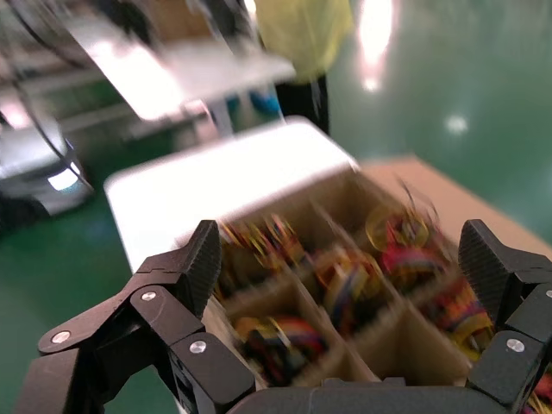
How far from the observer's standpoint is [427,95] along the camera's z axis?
2308mm

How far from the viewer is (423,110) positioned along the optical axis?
2176 millimetres

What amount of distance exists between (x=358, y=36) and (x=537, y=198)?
2097mm

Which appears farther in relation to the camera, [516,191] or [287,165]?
[516,191]

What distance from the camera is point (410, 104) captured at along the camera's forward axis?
2.242 metres

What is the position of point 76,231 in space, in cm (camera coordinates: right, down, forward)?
(-80.0, 10.0, 160.0)

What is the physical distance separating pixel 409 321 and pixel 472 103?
2247 millimetres

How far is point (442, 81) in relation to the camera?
7.934 ft

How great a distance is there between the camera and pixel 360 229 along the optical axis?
51.0cm

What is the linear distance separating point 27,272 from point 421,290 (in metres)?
1.514

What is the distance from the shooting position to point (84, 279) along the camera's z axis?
4.631ft

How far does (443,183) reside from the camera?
517mm

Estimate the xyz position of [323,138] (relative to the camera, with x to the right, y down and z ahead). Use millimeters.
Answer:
(132, -186, 1016)

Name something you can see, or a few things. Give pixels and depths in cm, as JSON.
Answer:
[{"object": "box", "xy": [395, 341], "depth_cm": 37.4}]

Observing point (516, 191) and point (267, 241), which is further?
point (516, 191)

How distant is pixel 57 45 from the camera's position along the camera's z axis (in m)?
1.912

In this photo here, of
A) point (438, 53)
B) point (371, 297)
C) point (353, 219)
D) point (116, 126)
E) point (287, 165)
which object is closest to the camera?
point (371, 297)

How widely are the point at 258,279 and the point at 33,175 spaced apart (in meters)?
1.369
